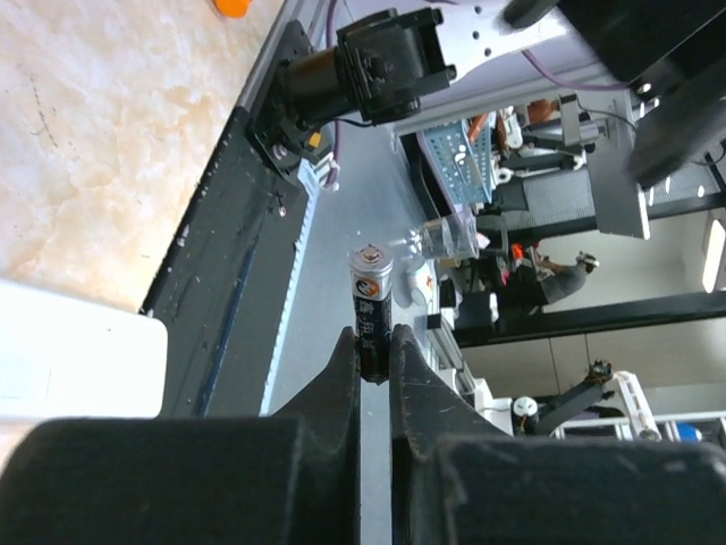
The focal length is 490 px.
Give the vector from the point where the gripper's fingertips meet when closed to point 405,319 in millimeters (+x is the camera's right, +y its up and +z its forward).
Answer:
(58, -50, 570)

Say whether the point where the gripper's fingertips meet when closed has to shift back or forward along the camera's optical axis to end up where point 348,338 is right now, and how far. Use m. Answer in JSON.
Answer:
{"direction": "back", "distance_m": 0.021}

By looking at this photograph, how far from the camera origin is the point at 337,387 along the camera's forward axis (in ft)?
0.313

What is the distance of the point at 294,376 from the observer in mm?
407

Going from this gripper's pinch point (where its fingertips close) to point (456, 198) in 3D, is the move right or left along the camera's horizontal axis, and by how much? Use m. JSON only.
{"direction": "right", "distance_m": 0.181}

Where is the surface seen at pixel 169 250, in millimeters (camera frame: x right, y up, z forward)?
(-120, 14, 308)

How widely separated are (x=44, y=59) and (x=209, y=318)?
0.549ft

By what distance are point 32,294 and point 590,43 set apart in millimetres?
234

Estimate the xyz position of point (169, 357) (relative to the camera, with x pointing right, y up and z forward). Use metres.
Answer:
(-0.113, -0.049, 0.289)

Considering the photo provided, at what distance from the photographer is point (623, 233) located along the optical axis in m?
1.006

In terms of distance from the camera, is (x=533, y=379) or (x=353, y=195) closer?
(x=353, y=195)

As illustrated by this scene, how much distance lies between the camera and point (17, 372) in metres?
0.193

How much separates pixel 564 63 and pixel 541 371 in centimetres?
439.6

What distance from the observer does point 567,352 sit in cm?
450.9

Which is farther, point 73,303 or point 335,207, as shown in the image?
point 335,207

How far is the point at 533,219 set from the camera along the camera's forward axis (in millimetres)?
5087

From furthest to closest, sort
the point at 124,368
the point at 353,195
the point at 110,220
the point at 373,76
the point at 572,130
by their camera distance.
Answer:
the point at 572,130
the point at 353,195
the point at 373,76
the point at 110,220
the point at 124,368

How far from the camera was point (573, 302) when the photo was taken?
4.600 m

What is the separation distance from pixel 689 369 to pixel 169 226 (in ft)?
15.578

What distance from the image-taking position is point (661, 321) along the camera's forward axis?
4144 mm

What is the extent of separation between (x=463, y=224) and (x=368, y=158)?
0.228 m

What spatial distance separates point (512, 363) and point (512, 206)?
1629mm

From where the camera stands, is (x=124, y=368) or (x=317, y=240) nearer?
(x=124, y=368)

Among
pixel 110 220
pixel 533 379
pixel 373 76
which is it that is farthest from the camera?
pixel 533 379

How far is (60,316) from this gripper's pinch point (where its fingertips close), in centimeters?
14.9

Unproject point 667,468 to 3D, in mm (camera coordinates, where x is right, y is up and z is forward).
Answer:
(20, -13, 31)

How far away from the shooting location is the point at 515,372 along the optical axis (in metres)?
4.703
